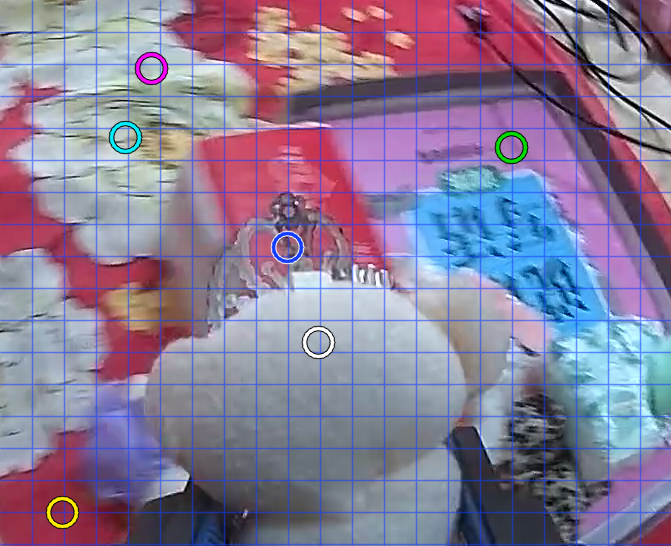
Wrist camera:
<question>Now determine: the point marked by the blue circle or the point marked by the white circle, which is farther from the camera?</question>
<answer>point marked by the blue circle</answer>
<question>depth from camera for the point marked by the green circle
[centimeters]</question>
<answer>41.2</answer>
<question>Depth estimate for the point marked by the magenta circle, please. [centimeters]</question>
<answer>36.1</answer>
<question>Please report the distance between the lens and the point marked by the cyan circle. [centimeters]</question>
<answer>33.1</answer>
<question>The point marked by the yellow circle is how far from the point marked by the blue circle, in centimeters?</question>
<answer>20.2</answer>
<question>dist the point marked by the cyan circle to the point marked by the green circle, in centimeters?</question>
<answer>25.6</answer>
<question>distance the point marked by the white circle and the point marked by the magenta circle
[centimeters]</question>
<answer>32.4</answer>
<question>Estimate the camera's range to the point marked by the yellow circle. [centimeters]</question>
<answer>24.3</answer>
